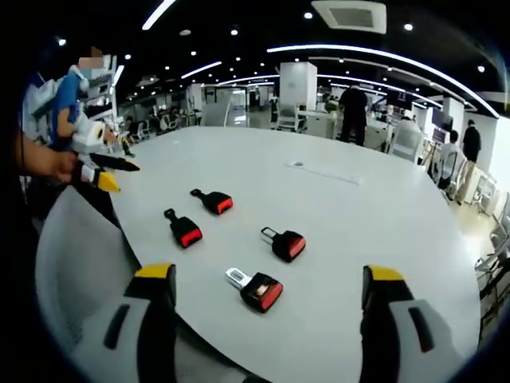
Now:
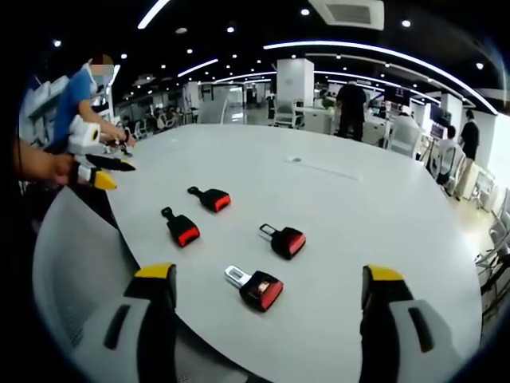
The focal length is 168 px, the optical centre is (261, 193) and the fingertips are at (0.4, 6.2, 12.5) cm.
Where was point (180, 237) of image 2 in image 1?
[183, 238]
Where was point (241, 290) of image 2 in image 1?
[242, 292]
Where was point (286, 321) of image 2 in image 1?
[286, 322]
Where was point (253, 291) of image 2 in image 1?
[254, 293]
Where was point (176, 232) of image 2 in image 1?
[179, 233]
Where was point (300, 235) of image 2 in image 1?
[301, 239]
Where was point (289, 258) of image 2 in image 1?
[289, 261]
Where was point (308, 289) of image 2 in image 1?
[308, 291]
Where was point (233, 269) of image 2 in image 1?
[234, 270]
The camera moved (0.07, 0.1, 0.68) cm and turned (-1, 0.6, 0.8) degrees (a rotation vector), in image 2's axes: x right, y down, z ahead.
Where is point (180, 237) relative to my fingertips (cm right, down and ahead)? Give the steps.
Same point in image 1: (183, 238)
Lens distortion: too large to triangulate
Depth ≈ 28.3 cm
Right of the camera ≈ -15.2 cm
Down from the camera ≈ 8.2 cm
From the fingertips = (right, down, depth) - fingertips = (-15.2, 8.2, 28.3) - (0.4, 6.2, 12.5) = (-15.6, 2.0, 15.8) cm
Between the fingers? no
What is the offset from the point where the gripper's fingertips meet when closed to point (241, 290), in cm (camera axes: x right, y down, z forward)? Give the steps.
Same point in image 1: (242, 292)
Lens distortion: too large to triangulate
Depth ≈ 20.3 cm
Right of the camera ≈ -2.7 cm
Down from the camera ≈ 13.3 cm
From the fingertips = (right, down, depth) - fingertips = (-2.7, 13.3, 20.3) - (0.4, 6.2, 12.5) = (-3.1, 7.1, 7.8) cm
Between the fingers? no
